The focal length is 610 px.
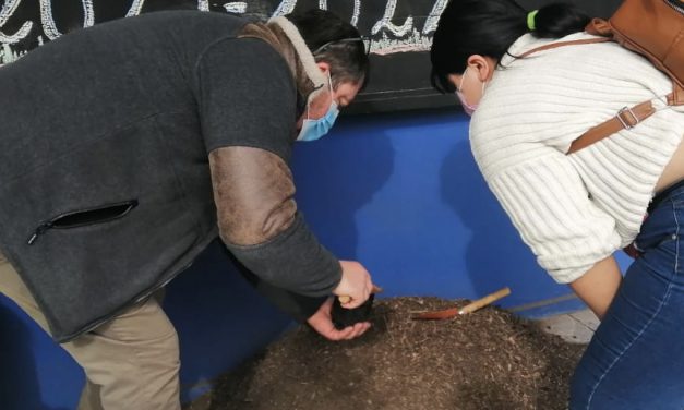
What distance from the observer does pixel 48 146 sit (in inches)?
43.3

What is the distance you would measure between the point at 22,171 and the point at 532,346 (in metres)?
1.70

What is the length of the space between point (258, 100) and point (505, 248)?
1.45 m

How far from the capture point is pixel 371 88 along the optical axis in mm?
1873

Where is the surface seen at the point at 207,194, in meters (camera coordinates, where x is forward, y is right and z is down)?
(1.31, -0.29, -0.02)

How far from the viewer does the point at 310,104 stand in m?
1.38

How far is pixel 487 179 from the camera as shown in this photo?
1201mm

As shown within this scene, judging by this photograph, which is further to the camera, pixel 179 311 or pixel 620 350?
pixel 179 311

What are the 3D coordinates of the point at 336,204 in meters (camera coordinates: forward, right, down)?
(2.07, -0.02, 0.00)

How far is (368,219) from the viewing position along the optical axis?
7.00 ft

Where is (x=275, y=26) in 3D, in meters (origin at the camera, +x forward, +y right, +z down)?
(1.27, -0.14, -0.37)

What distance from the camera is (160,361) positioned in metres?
1.39

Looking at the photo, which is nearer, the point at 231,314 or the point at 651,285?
the point at 651,285

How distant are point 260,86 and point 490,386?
1.30m

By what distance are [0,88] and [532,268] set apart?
1.90 metres

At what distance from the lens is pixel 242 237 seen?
1.13m

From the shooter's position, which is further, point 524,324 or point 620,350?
point 524,324

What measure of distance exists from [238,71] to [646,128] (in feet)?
2.42

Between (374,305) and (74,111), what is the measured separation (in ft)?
4.41

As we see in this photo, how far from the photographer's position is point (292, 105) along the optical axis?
117cm

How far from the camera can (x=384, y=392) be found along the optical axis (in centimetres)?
190
